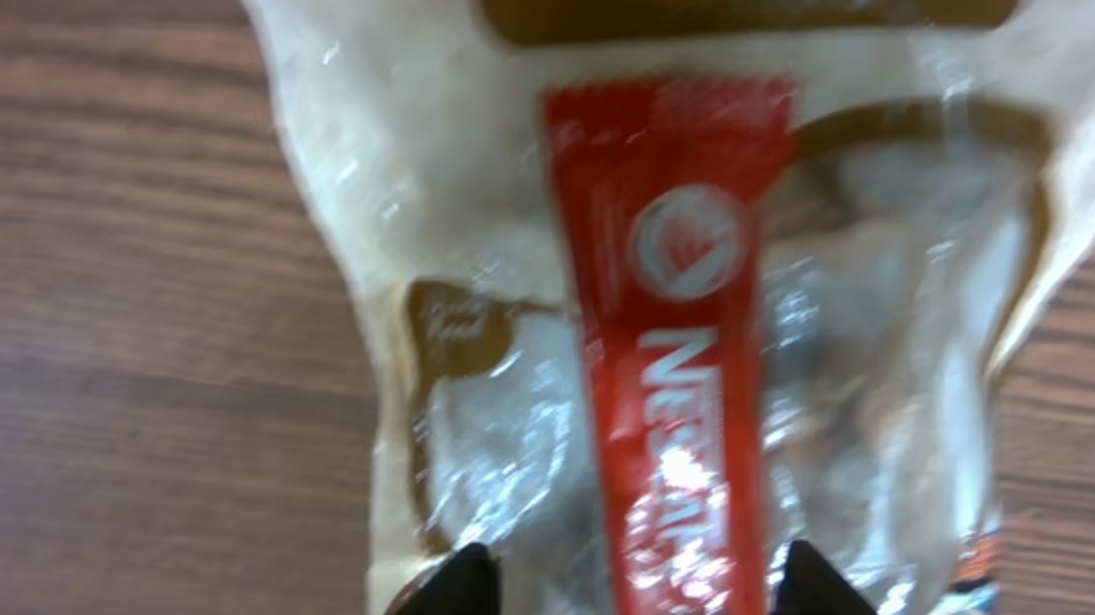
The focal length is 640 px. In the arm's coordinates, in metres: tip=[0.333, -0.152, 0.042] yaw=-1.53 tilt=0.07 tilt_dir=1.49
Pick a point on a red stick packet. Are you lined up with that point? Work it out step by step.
Red stick packet: at (674, 330)
Where the gripper would land: (628, 511)
Gap right in the picture: about 0.006 m
Gap up in the picture: about 0.030 m
Picture right, in the arm's axes = (cos(yaw), sin(yaw)) = (cos(-1.53), sin(-1.53)) = (0.041, -0.999)
Picture up, in the arm's axes = (-sin(yaw), cos(yaw)) = (0.999, 0.041)
Move = gap right * picture right + gap up * picture up = 0.006 * (0.041, -0.999) + 0.030 * (0.999, 0.041) = (0.030, -0.005) m
Goal = tip + move = (0.333, -0.152) + (0.030, -0.005) = (0.363, -0.157) m
Distance to move = sqrt(0.030^2 + (-0.005)^2) = 0.030 m
Lined up (within 0.02 m)? 0.030 >= 0.02, so no
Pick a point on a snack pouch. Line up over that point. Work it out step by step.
Snack pouch: at (939, 120)
Where the gripper would land: (628, 511)
Gap right in the picture: about 0.050 m
Gap up in the picture: about 0.062 m
Picture right, in the arm's axes = (cos(yaw), sin(yaw)) = (cos(-1.53), sin(-1.53)) = (0.041, -0.999)
Picture up, in the arm's axes = (-sin(yaw), cos(yaw)) = (0.999, 0.041)
Move = gap right * picture right + gap up * picture up = 0.050 * (0.041, -0.999) + 0.062 * (0.999, 0.041) = (0.064, -0.047) m
Goal = tip + move = (0.333, -0.152) + (0.064, -0.047) = (0.397, -0.199) m
Distance to move = sqrt(0.064^2 + (-0.047)^2) = 0.079 m
Already lined up (within 0.02 m)? 0.079 >= 0.02, so no
